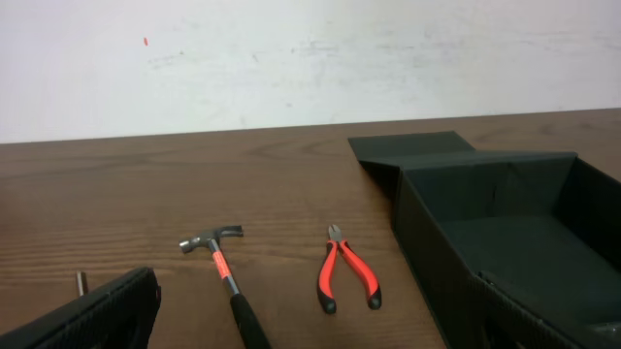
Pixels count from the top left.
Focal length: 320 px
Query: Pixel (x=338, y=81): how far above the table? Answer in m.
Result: approximately 0.084 m
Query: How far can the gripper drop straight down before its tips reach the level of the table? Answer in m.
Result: approximately 0.167 m
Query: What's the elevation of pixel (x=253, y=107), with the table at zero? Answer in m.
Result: approximately 0.043 m
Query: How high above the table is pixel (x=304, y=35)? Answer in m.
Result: approximately 0.164 m
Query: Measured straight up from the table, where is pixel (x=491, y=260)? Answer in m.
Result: approximately 0.000 m
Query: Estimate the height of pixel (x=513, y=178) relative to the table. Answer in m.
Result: approximately 0.058 m
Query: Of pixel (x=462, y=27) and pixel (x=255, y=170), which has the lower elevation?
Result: pixel (x=255, y=170)
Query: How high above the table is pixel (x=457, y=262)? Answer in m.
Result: approximately 0.074 m
